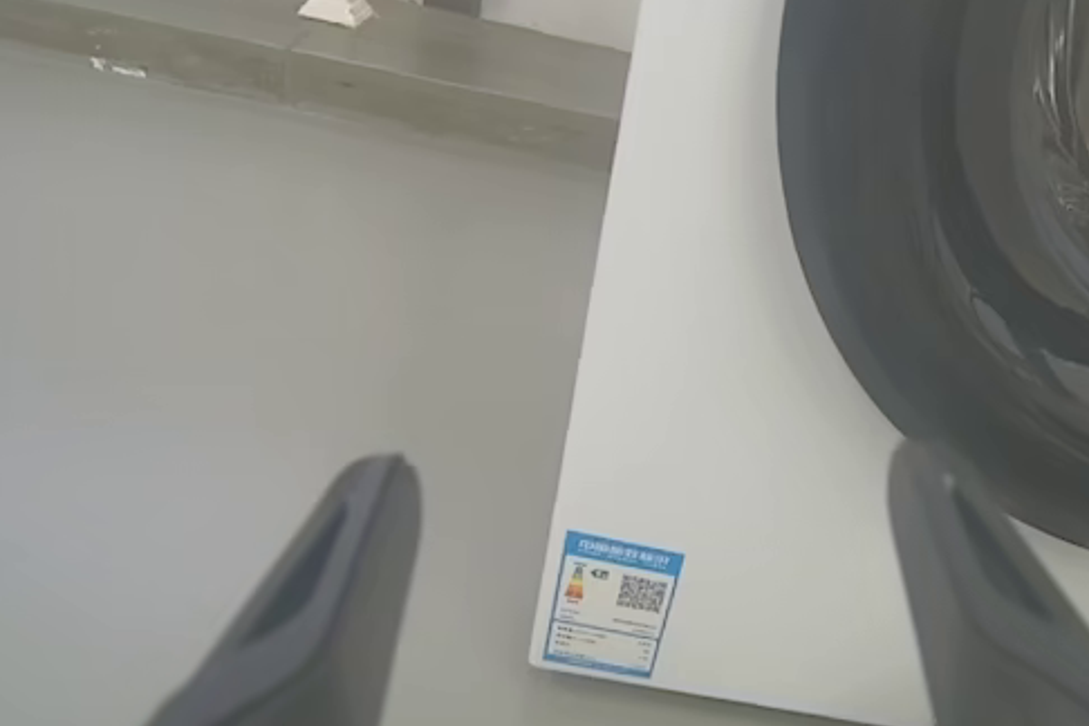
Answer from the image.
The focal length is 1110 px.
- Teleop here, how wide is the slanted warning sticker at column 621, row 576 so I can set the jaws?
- Around 6.3cm
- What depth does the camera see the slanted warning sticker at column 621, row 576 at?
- Around 60.8cm
